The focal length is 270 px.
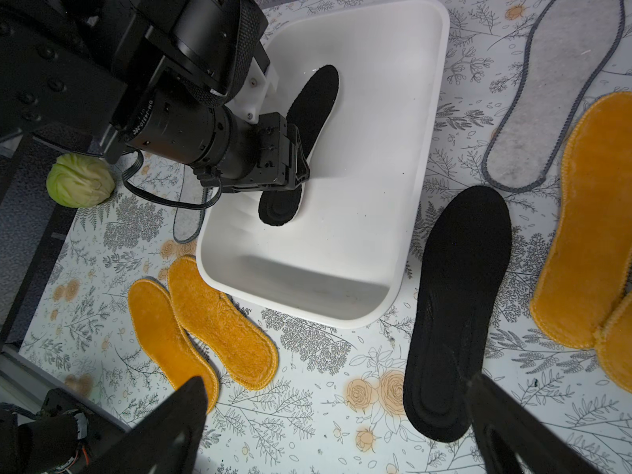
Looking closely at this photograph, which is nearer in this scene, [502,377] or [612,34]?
[502,377]

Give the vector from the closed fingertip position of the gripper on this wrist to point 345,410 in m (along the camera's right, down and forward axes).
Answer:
(0.025, 0.121, 0.186)

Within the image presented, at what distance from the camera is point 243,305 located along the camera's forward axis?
1.208ft

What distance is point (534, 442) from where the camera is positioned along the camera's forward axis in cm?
6.3

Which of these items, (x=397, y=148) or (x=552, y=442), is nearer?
(x=552, y=442)

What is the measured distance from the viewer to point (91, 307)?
19.68 inches

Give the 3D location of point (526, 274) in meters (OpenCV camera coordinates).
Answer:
(0.205, 0.034, 0.244)

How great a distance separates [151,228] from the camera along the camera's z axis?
492 millimetres

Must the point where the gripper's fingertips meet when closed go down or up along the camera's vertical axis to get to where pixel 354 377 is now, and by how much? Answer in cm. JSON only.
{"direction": "down", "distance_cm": 9.1}

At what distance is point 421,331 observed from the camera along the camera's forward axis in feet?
0.864

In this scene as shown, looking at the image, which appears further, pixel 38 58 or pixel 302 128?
pixel 302 128

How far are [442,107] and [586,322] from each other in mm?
258

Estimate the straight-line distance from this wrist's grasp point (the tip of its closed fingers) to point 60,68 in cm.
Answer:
18.8

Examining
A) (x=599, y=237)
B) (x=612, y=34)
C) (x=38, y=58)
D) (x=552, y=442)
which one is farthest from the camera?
(x=612, y=34)

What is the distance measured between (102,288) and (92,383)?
0.471 ft

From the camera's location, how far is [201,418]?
9.6cm

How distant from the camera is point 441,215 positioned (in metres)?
0.287

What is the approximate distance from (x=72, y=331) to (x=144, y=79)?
0.523 meters

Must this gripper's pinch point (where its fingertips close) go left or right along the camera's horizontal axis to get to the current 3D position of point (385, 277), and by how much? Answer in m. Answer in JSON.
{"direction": "right", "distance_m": 0.073}

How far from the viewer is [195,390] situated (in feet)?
0.306

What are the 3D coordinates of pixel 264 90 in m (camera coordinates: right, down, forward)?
(-0.054, -0.147, 0.291)

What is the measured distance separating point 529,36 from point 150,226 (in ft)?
2.021

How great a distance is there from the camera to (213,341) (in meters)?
0.362

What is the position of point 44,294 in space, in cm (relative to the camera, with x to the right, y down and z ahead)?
(-54.3, 10.7, 57.1)

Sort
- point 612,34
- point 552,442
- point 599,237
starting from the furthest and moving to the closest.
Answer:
1. point 612,34
2. point 599,237
3. point 552,442

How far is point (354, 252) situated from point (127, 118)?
236mm

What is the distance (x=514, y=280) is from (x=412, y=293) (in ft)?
0.323
